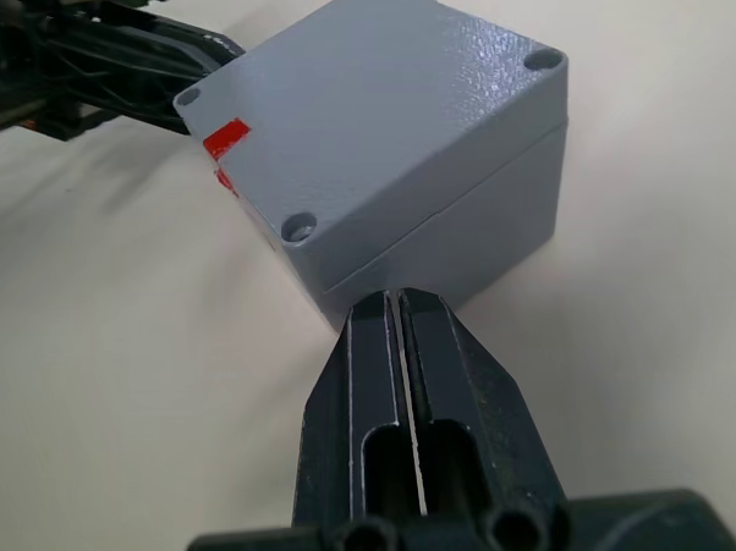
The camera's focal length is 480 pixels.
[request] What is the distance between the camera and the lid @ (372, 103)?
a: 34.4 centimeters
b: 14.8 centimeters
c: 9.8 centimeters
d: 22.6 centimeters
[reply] c
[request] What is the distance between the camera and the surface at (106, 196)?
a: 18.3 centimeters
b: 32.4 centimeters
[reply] a
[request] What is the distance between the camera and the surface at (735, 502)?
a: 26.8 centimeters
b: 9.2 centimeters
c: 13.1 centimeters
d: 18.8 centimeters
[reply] b
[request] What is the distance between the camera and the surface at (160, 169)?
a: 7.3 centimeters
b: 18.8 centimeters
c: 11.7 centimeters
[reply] b
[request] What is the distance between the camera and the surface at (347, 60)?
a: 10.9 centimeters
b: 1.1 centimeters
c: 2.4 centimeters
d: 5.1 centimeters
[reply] a
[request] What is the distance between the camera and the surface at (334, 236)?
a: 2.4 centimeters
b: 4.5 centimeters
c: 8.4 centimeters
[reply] c
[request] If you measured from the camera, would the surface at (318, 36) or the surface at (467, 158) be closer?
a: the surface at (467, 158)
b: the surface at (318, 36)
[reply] a
